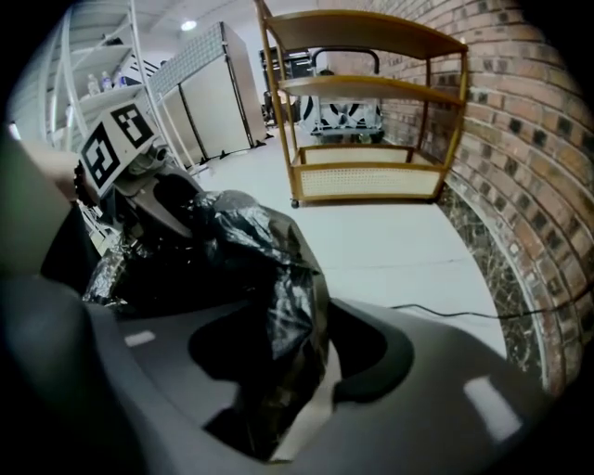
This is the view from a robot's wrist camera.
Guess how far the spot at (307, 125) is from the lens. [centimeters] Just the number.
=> 103.9
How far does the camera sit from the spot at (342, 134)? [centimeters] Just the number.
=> 104.3
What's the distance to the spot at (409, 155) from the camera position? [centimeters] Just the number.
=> 59.3
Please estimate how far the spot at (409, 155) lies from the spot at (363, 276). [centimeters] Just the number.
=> 73.0
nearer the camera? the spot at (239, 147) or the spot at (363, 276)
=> spot at (363, 276)
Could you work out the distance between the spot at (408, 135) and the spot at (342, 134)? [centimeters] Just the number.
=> 56.5
